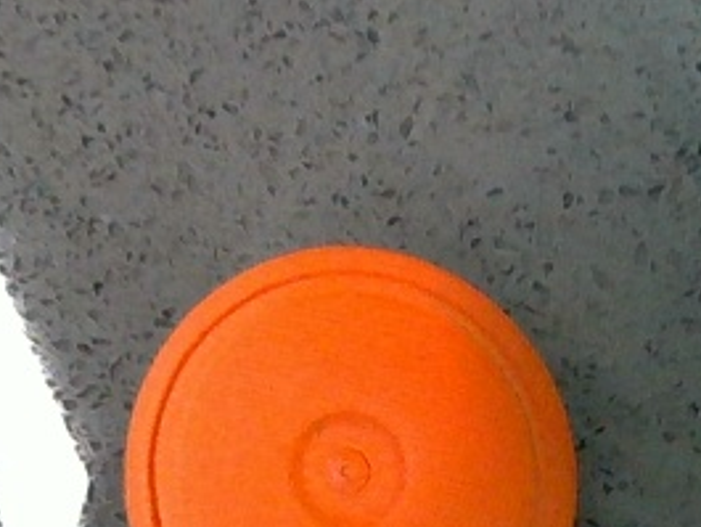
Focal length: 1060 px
<question>does point (432,96) sit closer to the lens than point (382,475) does
Format: JSON</question>
<answer>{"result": false}</answer>
<question>I'd like the distance from the camera to point (694,520). Report lengths in mm. Format: JSON</question>
<answer>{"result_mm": 187}</answer>
<question>Which sits in front relative to the camera, point (564,107) or point (149,432)? Format: JSON</question>
<answer>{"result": "point (149,432)"}</answer>
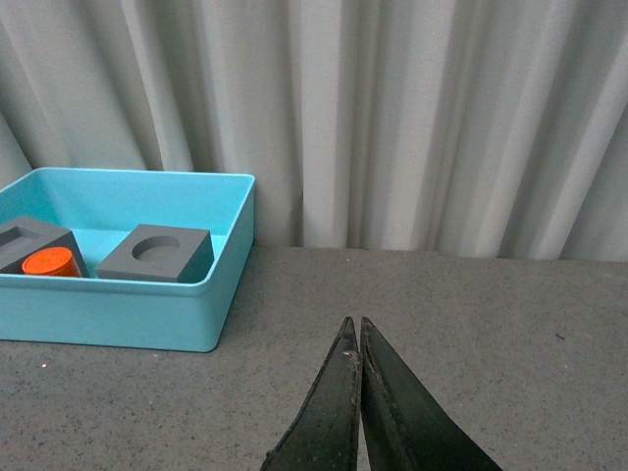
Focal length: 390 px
<question>does point (174,274) sit closer to the lens than point (532,291) does
Format: JSON</question>
<answer>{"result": true}</answer>
<question>I'd like the distance from the camera to point (136,319). Report lengths in mm. Format: JSON</question>
<answer>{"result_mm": 381}</answer>
<question>Which sits in front relative to the camera, point (104,418) or point (393,40)? Format: JSON</question>
<answer>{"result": "point (104,418)"}</answer>
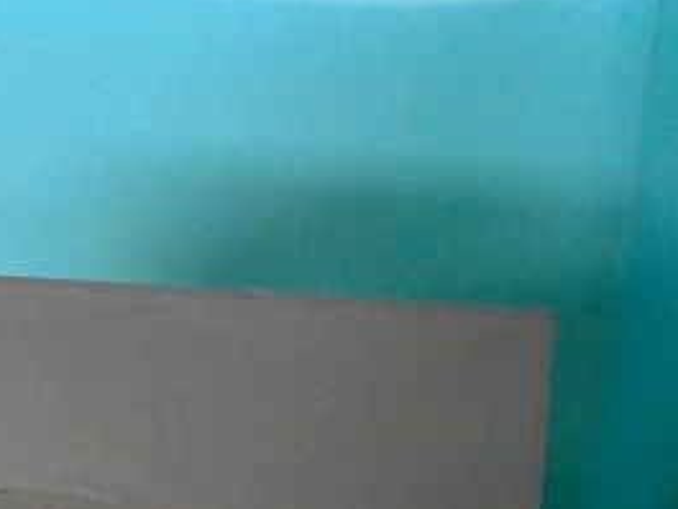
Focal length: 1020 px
<question>does point (93,259) sit closer to the lens than point (134,500) does
Format: JSON</question>
<answer>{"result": false}</answer>
<question>I'd like the distance from the camera to point (175,103). Report lengths in mm. Format: JSON</question>
<answer>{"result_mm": 253}</answer>
<question>Which sits in front relative to the camera, point (594,479) or point (257,19)? Format: JSON</question>
<answer>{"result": "point (594,479)"}</answer>
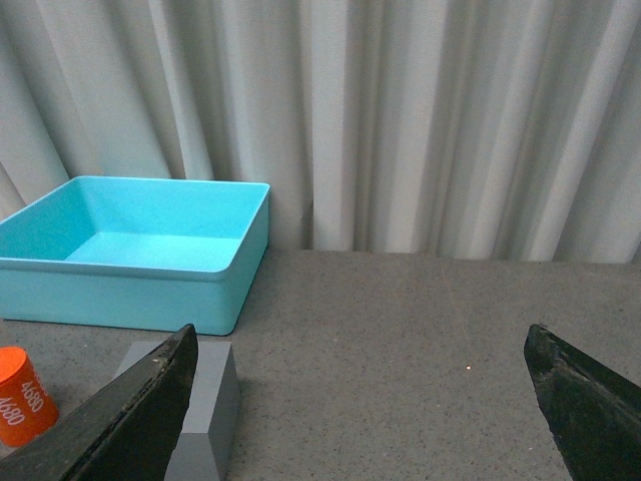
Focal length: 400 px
<question>does point (449,175) sit closer to the lens than point (60,355) does
Format: JSON</question>
<answer>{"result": false}</answer>
<question>I'd like the distance from the camera to point (126,340). Report lengths in mm. Format: JSON</question>
<answer>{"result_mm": 470}</answer>
<question>Which sits in front relative to the camera, point (77,351) or point (97,169)? Format: JSON</question>
<answer>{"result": "point (77,351)"}</answer>
